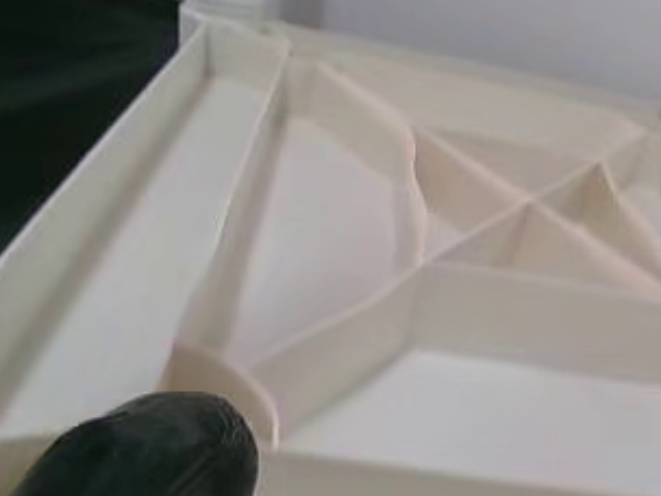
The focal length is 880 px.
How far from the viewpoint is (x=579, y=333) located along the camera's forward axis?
0.917 feet

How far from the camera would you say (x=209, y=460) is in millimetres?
88

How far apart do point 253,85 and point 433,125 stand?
0.103m

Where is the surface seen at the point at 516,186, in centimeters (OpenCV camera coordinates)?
(8.2, -2.7, 38.6)

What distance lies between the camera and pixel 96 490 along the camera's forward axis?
2.85 inches

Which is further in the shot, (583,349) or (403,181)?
(403,181)

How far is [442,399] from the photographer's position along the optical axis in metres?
0.258

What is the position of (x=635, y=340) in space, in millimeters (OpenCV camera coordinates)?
(100, 30, 279)

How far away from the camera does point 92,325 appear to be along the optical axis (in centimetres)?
26.6

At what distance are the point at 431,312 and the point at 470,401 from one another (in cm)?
3.4

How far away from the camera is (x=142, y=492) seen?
0.075 m

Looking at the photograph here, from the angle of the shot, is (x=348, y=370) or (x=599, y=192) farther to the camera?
(x=599, y=192)

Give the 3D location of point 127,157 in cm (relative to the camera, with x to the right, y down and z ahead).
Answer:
(-7.7, -3.4, 35.6)

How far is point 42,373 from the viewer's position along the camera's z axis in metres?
0.241

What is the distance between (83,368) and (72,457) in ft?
0.576

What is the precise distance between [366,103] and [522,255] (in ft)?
0.439

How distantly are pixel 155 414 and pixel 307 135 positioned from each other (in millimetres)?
370

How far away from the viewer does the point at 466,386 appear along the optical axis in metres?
0.267

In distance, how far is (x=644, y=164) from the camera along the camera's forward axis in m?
0.477

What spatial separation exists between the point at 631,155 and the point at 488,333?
0.769ft
